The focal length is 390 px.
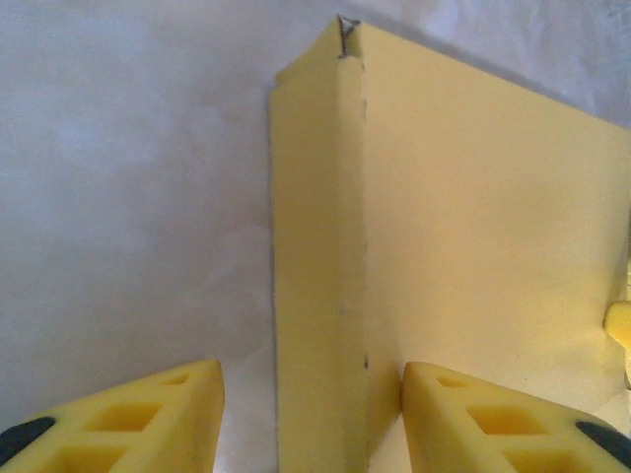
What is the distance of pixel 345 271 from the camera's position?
0.079 m

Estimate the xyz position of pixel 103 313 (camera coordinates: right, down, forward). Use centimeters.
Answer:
(-4.3, 1.6, 8.1)

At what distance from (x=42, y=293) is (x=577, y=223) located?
18.8 cm

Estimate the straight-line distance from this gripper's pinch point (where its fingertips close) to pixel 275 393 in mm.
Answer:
19

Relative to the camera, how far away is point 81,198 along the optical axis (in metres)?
0.078

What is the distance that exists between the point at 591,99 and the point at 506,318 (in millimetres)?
197

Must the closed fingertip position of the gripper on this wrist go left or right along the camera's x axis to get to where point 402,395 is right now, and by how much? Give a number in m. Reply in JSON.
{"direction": "right", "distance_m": 0.022}

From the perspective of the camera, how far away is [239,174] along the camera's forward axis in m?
0.098

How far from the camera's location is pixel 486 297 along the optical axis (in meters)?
0.118

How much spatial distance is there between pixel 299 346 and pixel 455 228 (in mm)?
52

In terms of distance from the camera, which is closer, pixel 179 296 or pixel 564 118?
pixel 179 296

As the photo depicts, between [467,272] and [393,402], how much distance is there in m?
0.043

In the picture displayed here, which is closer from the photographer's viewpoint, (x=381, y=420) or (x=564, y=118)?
(x=381, y=420)

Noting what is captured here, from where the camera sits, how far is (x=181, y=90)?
8.9 cm

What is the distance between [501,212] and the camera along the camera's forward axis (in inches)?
4.74

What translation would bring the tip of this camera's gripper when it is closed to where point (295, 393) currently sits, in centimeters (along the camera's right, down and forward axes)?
(-0.4, 0.4, 0.4)

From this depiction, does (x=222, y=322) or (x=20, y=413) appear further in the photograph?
(x=222, y=322)

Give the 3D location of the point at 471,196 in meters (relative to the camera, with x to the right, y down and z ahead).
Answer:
(0.046, -0.012, 0.109)

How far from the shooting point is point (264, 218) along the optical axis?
4.07 inches

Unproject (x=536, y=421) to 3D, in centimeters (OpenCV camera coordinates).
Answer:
(3.9, 3.1, 6.5)

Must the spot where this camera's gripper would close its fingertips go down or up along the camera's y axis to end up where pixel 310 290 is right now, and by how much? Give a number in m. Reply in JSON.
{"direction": "up", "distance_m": 0.023}

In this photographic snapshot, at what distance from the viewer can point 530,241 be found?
136 millimetres

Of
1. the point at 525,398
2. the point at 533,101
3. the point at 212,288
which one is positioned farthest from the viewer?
the point at 533,101

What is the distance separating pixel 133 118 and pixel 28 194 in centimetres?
2.6

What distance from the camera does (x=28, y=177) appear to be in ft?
0.237

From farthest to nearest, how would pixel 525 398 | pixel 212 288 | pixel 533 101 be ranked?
pixel 533 101
pixel 212 288
pixel 525 398
